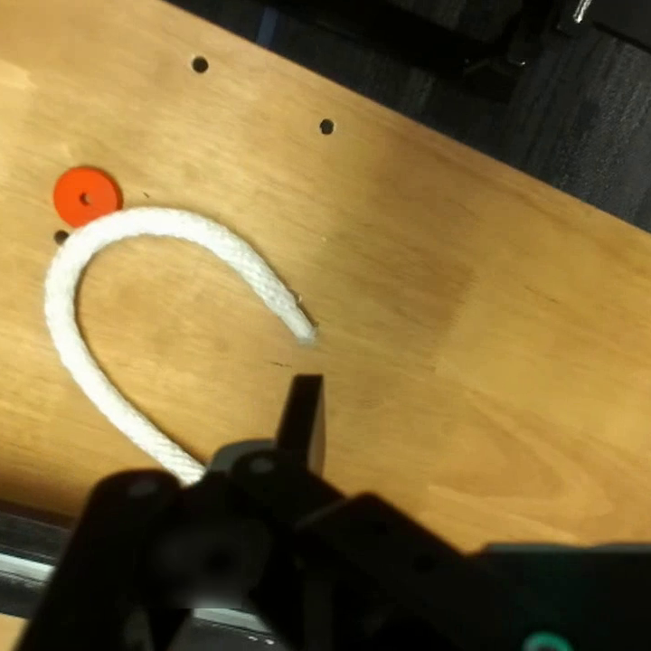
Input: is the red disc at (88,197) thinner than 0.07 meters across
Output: Yes
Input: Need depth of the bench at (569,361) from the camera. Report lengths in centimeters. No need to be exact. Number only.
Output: 45
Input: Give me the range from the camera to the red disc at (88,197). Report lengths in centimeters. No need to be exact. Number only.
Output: 40
